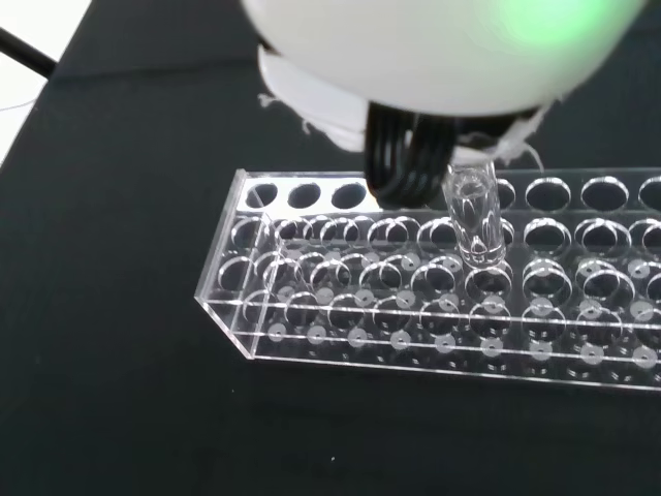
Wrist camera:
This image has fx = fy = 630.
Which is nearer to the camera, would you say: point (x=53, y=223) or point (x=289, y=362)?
point (x=289, y=362)
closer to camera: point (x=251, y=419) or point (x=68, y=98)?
point (x=251, y=419)
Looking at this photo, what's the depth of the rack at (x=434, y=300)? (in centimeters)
approx. 34.4 cm
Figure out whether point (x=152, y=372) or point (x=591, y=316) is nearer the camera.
point (x=591, y=316)
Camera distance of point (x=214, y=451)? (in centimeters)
approx. 33.4 cm
